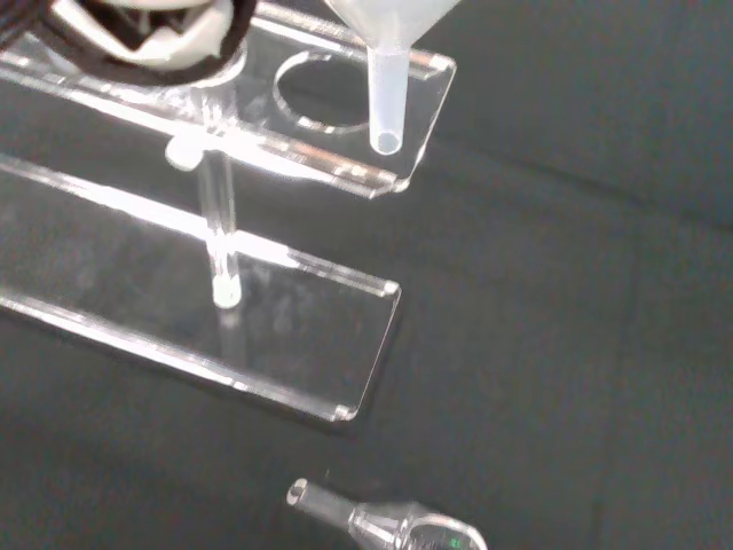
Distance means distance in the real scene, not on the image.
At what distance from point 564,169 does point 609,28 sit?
0.199 meters

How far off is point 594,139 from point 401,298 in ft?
0.751

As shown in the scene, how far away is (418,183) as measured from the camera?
0.512 m

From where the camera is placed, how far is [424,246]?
18.88 inches

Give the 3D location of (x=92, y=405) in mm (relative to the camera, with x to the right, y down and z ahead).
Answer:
(-153, 71, 390)

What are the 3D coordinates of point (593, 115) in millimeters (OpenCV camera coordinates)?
(184, -132, 578)

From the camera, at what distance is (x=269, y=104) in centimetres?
27.5

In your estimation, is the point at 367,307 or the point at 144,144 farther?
the point at 144,144

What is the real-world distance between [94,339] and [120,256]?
0.061 metres

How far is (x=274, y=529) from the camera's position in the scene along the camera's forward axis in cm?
36.2

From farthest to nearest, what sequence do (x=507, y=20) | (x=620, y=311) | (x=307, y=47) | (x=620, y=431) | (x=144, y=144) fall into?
(x=507, y=20) → (x=144, y=144) → (x=620, y=311) → (x=620, y=431) → (x=307, y=47)

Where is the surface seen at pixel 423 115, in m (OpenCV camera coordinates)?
(0.021, -0.064, 0.279)

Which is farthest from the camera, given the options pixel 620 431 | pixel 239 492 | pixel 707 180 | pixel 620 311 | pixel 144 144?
pixel 707 180

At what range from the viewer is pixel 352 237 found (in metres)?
0.477

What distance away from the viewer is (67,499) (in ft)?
1.181

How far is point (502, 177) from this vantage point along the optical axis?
1.727 feet

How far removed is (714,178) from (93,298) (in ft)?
1.516

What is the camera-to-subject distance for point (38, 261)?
438mm

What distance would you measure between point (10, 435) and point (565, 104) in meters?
0.466

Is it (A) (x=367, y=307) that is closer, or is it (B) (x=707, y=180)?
(A) (x=367, y=307)

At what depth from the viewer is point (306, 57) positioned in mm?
293

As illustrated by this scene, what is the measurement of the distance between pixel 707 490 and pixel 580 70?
0.366 m

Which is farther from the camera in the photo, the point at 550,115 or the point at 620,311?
the point at 550,115
